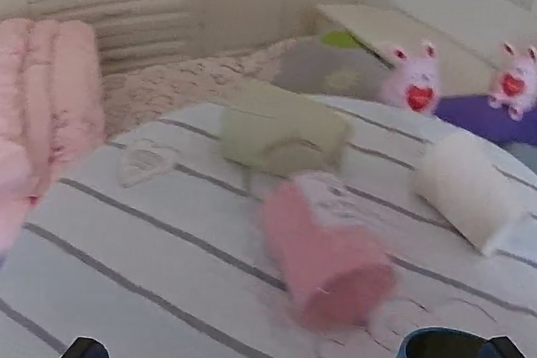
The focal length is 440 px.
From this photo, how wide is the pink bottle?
6.1 centimeters
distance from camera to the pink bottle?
25.0 centimeters
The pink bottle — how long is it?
10.7 centimeters
